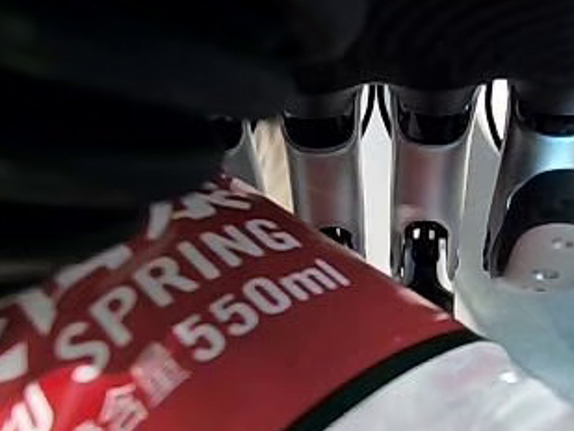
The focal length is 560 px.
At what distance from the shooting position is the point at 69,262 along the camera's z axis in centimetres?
7.0

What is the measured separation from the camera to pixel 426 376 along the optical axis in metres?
0.065

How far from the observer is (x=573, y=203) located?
0.109 metres

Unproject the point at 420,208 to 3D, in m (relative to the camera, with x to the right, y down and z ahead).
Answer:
(0.032, -0.002, 0.130)

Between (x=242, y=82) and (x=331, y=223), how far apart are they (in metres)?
0.071

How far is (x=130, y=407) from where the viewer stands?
68 millimetres

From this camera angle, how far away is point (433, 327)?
7.1 cm

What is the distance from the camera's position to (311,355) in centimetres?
6.6

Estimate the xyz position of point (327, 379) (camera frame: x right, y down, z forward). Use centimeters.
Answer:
(0.5, 1.9, 6.4)

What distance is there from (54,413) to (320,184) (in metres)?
0.063

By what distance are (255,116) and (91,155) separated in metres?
0.017

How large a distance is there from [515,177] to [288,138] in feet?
0.169

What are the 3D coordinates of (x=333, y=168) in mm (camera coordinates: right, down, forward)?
(9, -9, 110)

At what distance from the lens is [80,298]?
0.079 metres

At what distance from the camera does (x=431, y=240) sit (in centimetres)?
13.8

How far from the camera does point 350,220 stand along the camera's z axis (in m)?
0.139

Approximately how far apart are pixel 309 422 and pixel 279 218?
0.121 ft

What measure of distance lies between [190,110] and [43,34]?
15mm
